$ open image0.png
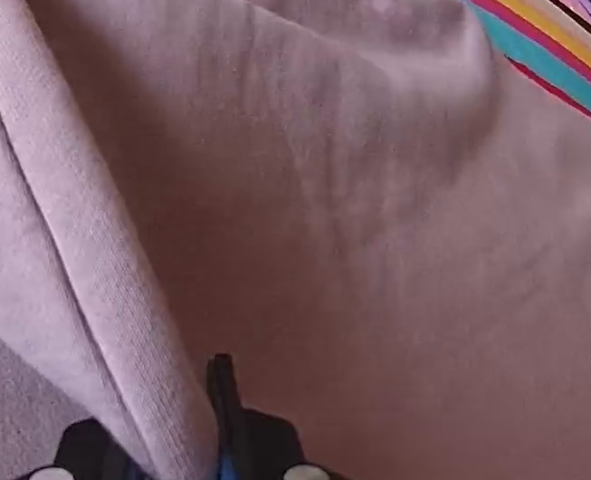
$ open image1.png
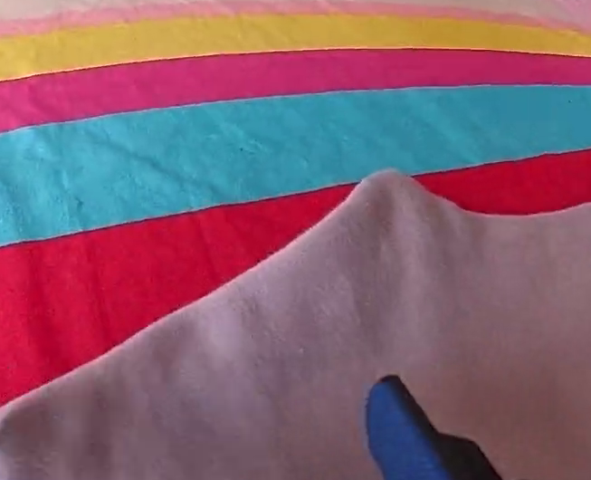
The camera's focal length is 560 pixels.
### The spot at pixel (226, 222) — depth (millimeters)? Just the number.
189

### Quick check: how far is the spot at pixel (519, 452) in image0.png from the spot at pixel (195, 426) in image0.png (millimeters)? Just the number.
133

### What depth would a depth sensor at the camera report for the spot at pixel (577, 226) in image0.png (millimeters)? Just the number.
269

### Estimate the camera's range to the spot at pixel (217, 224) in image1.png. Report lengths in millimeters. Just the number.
188

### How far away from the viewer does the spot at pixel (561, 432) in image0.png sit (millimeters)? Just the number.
189

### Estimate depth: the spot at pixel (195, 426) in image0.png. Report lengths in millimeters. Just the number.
94

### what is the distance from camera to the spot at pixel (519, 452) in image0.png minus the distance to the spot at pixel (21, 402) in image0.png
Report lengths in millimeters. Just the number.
67

